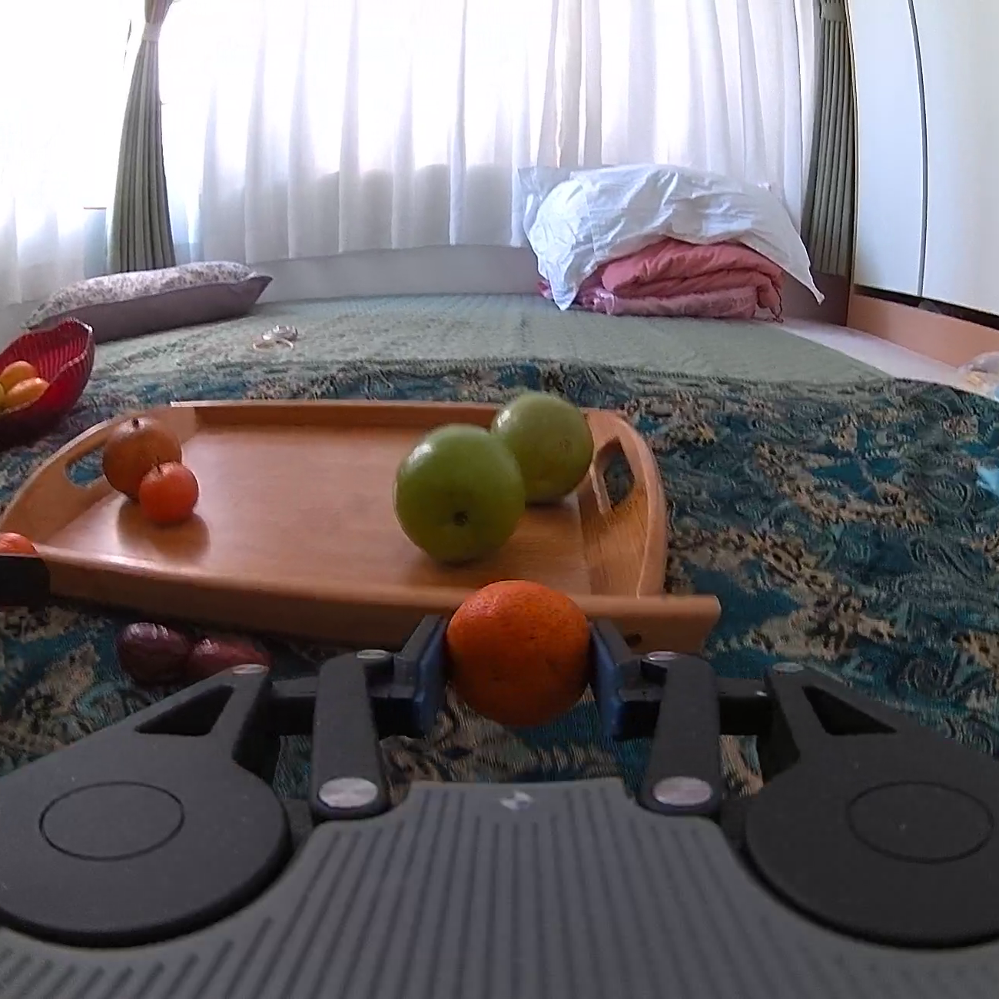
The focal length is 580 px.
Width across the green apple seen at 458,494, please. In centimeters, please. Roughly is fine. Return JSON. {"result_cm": 6}
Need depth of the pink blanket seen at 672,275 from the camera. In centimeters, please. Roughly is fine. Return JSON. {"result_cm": 128}
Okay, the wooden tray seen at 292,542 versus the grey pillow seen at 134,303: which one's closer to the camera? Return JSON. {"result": "wooden tray"}
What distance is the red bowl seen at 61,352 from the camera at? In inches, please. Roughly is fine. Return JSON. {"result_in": 21}
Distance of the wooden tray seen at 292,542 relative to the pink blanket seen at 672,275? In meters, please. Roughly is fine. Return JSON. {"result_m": 1.24}
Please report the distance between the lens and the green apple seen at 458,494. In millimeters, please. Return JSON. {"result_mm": 232}
